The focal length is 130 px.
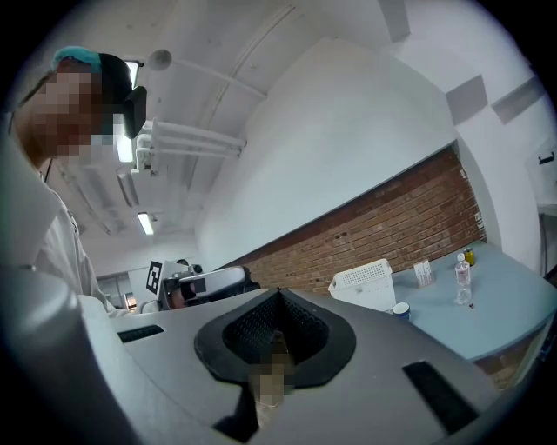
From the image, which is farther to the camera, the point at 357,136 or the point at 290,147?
the point at 290,147

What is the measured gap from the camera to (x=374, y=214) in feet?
2.799

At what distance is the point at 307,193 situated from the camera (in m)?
1.095

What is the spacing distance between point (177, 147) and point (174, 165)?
533mm

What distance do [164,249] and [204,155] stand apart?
3.161 m

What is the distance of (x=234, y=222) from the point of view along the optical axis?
2017mm

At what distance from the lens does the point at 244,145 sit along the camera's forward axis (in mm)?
1630

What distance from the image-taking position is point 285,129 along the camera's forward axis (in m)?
1.153

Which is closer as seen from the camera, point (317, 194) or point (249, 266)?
point (317, 194)

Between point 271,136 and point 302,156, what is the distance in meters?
0.508

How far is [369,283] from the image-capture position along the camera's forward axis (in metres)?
0.545

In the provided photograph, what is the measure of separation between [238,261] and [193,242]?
223.4 cm

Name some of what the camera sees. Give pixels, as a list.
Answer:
- white basket (366,281)
- clear bottle (463,281)

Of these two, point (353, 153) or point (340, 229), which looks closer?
point (353, 153)

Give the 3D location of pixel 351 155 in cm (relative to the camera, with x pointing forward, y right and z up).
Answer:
(80.4, 51.2, 49.2)

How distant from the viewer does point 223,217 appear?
2280 mm

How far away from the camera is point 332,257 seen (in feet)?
3.744

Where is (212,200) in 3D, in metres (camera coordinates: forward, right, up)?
(2.554, -1.386, 0.500)
